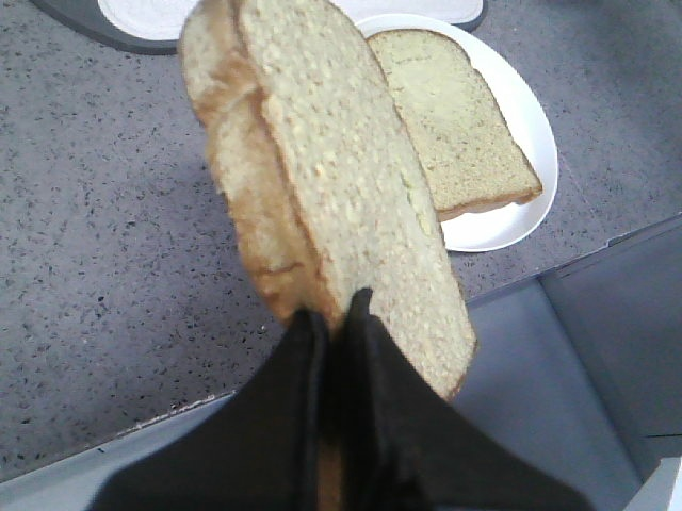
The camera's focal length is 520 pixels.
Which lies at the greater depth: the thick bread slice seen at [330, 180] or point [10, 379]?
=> Point [10, 379].
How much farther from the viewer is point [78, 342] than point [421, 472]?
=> About 0.182 meters.
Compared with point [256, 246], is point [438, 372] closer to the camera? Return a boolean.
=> False
